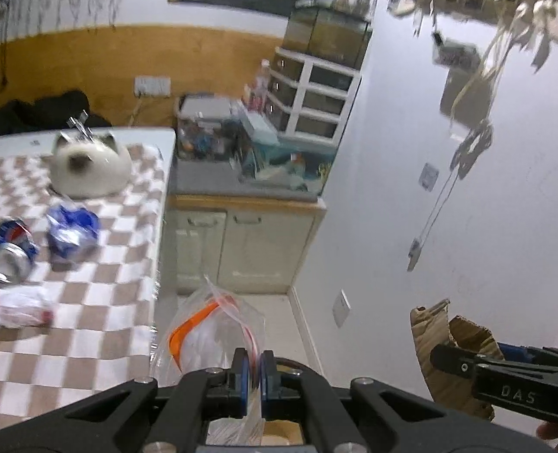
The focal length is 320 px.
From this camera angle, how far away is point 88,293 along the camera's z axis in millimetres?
360

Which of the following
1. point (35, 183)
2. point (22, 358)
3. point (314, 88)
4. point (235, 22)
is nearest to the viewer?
point (22, 358)

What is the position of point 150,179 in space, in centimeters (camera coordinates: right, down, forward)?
(-25.7, -10.3, 61.6)

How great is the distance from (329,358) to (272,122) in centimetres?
87.2

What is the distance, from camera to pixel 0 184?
514 mm

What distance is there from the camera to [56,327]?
0.30 meters

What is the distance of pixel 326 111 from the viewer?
3.454 feet

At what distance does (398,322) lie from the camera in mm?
766

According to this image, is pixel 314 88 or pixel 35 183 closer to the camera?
pixel 35 183

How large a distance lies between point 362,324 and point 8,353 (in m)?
0.89

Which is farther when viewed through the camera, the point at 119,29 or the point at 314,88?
the point at 119,29

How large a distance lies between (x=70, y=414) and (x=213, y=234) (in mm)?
1139

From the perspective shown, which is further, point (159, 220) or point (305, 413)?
point (159, 220)

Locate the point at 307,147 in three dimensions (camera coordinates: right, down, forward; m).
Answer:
(0.101, -0.282, 1.116)

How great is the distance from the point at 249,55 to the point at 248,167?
0.65 m

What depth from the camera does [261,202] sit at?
1149 mm

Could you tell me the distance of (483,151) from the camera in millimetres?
546

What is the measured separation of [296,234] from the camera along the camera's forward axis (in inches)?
50.58

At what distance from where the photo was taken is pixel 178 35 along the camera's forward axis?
1.23 meters

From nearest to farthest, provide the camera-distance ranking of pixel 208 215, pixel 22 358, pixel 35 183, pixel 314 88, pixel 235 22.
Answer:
pixel 22 358, pixel 35 183, pixel 314 88, pixel 208 215, pixel 235 22

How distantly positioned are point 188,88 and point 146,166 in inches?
36.16

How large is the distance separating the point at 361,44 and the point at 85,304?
3.496 feet

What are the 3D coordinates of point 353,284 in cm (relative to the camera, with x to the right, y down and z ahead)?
(23.8, 17.8, 99.3)
